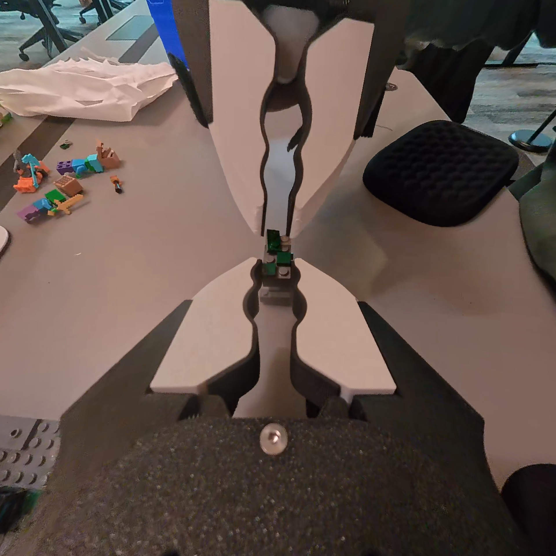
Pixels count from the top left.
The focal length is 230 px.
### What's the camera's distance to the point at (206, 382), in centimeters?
6.3 cm from the camera.

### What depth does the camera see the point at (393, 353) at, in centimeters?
Close to 7.3 cm.

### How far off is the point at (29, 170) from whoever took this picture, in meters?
0.271 m or so.

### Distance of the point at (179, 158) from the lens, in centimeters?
30.3 cm or so.

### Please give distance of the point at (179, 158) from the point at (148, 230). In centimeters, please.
I'd say 12.6 cm.

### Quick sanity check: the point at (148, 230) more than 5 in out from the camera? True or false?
True

